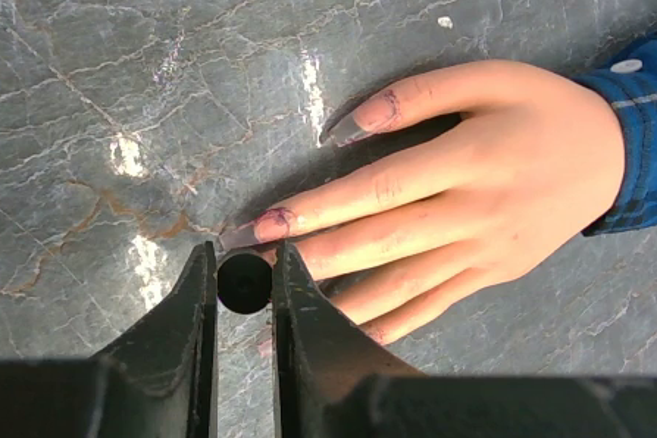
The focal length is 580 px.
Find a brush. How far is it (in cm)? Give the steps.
Pixel: (244, 282)
Opposite edges: (244, 252), (244, 313)
Size in pixels = 313 - 252 = 61 px
Actual size ≈ 1.7 cm
Depth = focal length · actual size / size in pixels = 580 · 1.7 / 61 = 16.2 cm
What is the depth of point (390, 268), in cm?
21.2
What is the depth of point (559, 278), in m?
0.294
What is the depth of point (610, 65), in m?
0.273
